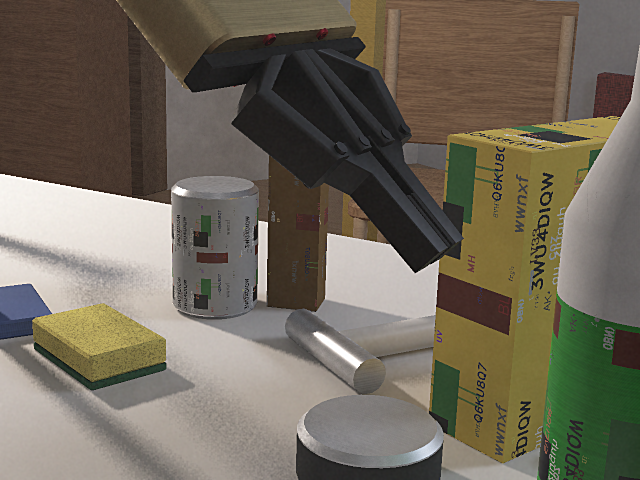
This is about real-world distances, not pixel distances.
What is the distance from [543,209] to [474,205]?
0.042 metres

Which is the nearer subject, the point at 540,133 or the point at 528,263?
the point at 528,263

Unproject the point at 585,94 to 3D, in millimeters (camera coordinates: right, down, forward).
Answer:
(1055, -578, 3741)

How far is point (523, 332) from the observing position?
55.6cm

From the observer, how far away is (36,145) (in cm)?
317.3

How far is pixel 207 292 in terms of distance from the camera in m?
0.786

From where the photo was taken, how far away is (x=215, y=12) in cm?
30.6

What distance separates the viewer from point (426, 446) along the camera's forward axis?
521 mm

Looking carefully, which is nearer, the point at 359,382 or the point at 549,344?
the point at 549,344

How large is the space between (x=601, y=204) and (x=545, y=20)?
1.767 metres

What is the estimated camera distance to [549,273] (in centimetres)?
55.8

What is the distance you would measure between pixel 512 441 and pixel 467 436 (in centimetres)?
3.1

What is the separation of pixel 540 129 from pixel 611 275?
0.232 metres

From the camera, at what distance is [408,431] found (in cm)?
53.7

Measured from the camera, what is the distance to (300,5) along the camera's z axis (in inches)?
13.66

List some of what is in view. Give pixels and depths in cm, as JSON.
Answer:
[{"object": "sponge", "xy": [99, 345], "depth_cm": 66.9}]

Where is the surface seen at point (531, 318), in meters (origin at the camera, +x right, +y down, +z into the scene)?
(0.125, 0.046, 0.557)

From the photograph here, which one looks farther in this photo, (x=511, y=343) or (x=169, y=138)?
(x=169, y=138)
